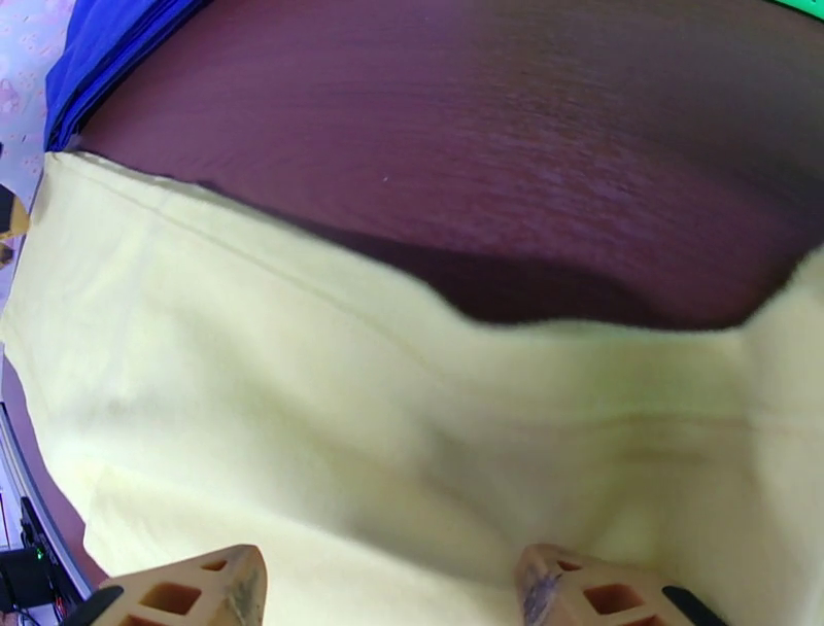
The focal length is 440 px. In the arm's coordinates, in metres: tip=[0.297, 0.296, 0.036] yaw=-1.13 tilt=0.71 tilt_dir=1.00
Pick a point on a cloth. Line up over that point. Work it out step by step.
Cloth: at (359, 413)
Going straight down, the gripper lands at: (442, 533)
Error right in the picture ~ -0.026 m
Error up in the picture ~ 0.032 m
Picture right, in the arm's axes = (cos(yaw), sin(yaw)) = (cos(-1.13), sin(-1.13)) = (0.427, -0.904)
Picture up, in the arm's axes = (-sin(yaw), cos(yaw)) = (0.904, 0.427)
Move = error right * picture right + error up * picture up = -0.026 * (0.427, -0.904) + 0.032 * (0.904, 0.427) = (0.018, 0.037) m
Target = tip + move = (0.297, 0.296) + (0.018, 0.037) = (0.315, 0.333) m
Distance to move = sqrt(0.018**2 + 0.037**2) = 0.041 m
Lined up before moving (within 0.02 m)? 0.041 >= 0.02, so no
